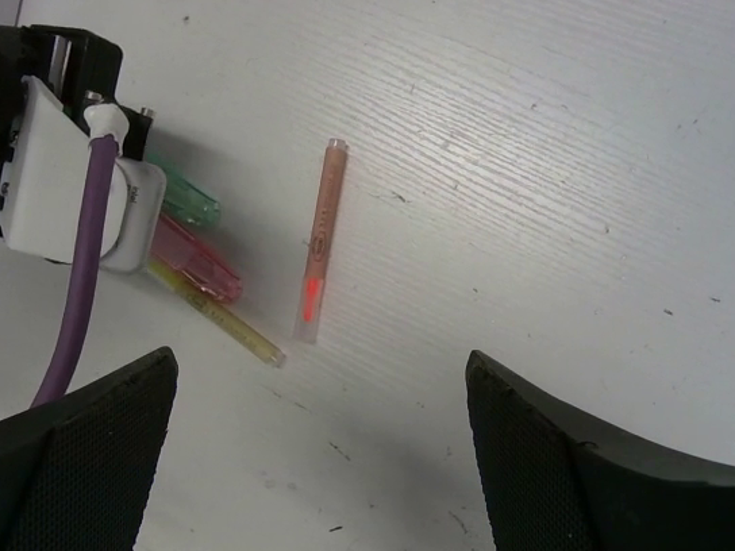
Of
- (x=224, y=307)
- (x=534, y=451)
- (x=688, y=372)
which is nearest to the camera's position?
(x=534, y=451)

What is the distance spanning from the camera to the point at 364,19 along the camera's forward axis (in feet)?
1.01

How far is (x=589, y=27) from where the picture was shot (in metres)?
0.28

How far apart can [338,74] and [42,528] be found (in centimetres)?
28.2

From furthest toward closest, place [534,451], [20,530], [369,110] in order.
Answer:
1. [369,110]
2. [534,451]
3. [20,530]

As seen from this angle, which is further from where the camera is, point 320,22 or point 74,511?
point 320,22

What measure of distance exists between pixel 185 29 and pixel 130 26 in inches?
1.63

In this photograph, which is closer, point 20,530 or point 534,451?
point 20,530

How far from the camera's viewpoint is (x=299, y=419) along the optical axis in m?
0.32

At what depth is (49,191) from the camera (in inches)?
7.09

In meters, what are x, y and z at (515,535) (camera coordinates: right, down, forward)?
(0.030, 0.053, 0.107)

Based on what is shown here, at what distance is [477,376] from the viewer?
0.14 metres

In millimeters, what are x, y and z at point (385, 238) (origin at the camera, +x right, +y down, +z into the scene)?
(10, -21, 307)

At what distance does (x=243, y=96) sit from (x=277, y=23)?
47 millimetres

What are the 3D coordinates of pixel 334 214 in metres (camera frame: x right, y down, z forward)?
(-0.020, -0.036, 0.311)

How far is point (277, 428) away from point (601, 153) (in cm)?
24.2

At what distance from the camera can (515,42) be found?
0.29m

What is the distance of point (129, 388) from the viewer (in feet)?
0.38

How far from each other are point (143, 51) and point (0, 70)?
15.6 cm

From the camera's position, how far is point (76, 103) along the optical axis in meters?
0.21

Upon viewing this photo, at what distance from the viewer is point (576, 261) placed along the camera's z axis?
0.28m

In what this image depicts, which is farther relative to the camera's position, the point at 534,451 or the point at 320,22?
the point at 320,22

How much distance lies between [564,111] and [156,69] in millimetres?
249
